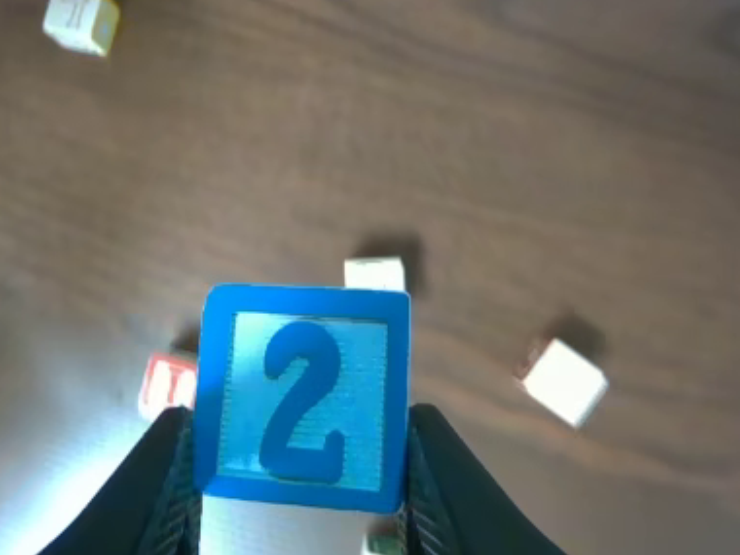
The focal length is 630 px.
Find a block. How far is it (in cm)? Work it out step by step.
Location: (84, 12)
Edges: (47, 8), (116, 28)
Apparent size = sqrt((116 - 47)**2 + (28 - 8)**2) = 72 px
Real size ~ 4.0 cm
Distance from the camera = focal length * real size / apparent size = 630 * 4.0 / 72 = 35.0 cm
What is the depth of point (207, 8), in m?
0.391
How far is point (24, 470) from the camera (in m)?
0.378
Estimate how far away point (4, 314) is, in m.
0.387
